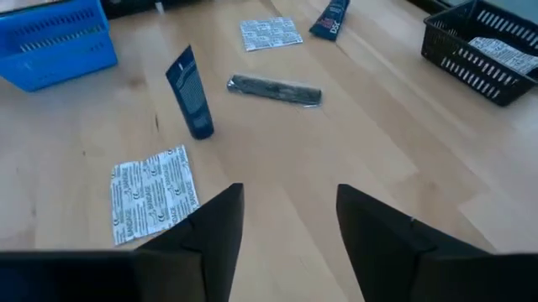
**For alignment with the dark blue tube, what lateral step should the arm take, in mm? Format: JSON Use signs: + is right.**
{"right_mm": -87}

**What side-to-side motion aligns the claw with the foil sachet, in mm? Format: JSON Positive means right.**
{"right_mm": -128}

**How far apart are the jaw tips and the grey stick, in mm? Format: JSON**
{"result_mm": 274}

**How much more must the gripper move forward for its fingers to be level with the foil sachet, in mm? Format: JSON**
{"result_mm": 151}

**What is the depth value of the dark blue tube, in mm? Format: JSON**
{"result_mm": 267}

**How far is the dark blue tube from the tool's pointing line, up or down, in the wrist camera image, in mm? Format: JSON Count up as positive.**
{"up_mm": 14}

